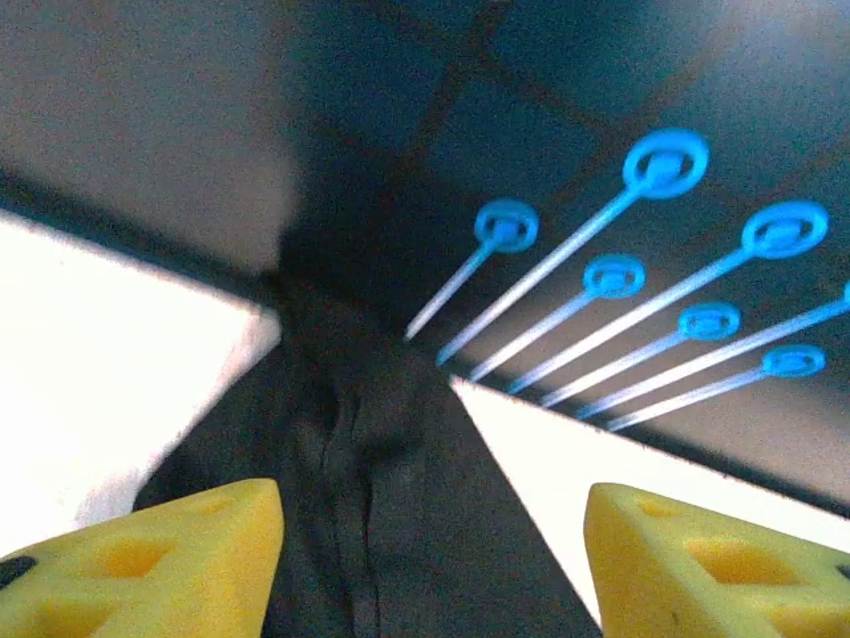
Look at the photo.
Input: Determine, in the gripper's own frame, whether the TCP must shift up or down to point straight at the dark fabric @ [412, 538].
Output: Down
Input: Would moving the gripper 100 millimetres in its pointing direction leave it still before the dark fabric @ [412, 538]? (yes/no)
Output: No
